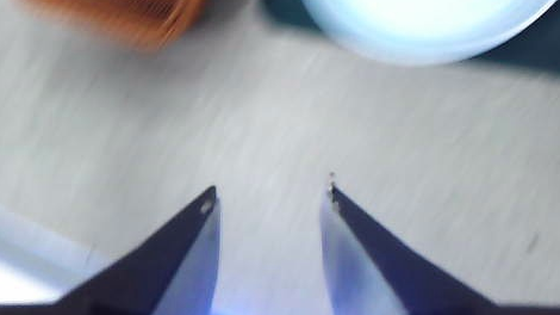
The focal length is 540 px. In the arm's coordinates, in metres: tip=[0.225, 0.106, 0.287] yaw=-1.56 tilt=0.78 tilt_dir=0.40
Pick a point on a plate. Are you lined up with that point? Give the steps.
Plate: pixel (440, 1)
Going straight down, the gripper lands at: (409, 268)
Error right in the picture ≈ 0.038 m
Error up in the picture ≈ 0.188 m
Picture right, in the arm's axes = (cos(yaw), sin(yaw)) = (cos(-1.56), sin(-1.56)) = (0.011, -1.000)
Picture up, in the arm's axes = (-sin(yaw), cos(yaw)) = (1.000, 0.011)
Move = error right × picture right + error up × picture up = 0.038 × (0.011, -1.000) + 0.188 × (1.000, 0.011) = (0.188, -0.036) m
Target = tip + move = (0.225, 0.106) + (0.188, -0.036) = (0.413, 0.070) m
Length of the move = √(0.188² + (-0.036)²) = 0.191 m
Lined up (within 0.02 m)? 0.191 ≥ 0.02, so no
